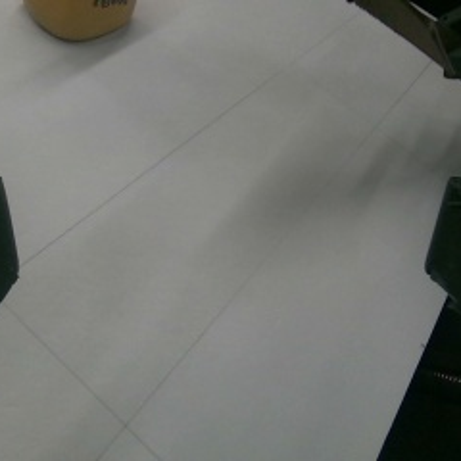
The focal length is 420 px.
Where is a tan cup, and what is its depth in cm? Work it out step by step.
Location: (77, 20)
Edge pixels: (35, 20), (129, 20)
Size in the image = 129 - 35 = 94 px
Physical size ≈ 6.8 cm
Distance = focal length * physical size / size in the image = 420 * 6.8 / 94 = 30.4 cm
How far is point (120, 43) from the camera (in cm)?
32.0
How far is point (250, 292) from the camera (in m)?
0.24
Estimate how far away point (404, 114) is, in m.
0.38
